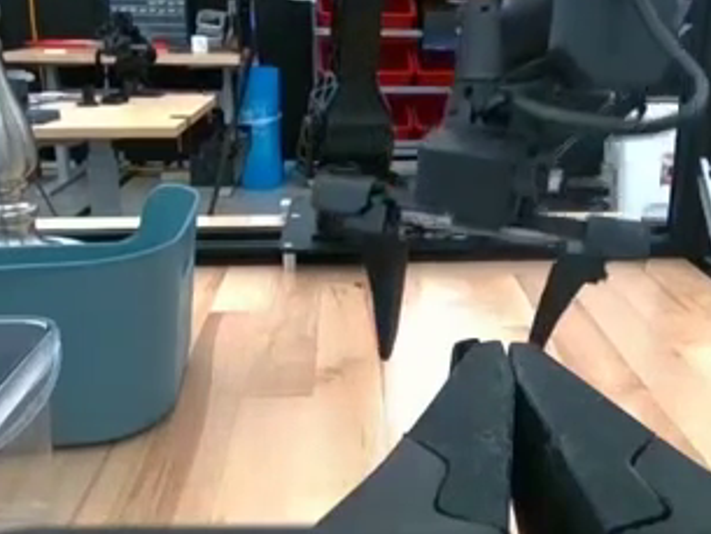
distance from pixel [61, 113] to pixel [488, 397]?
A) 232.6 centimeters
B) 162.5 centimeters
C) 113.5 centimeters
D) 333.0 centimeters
A) 232.6 centimeters

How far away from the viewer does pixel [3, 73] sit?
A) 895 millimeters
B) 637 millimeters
B) 637 millimeters

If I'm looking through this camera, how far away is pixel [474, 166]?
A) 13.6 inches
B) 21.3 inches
A) 13.6 inches

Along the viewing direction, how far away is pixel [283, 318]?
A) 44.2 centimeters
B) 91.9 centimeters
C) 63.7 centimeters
C) 63.7 centimeters

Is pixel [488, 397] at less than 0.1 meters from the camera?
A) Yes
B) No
A) Yes

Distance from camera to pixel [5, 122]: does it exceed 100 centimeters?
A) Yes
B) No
B) No

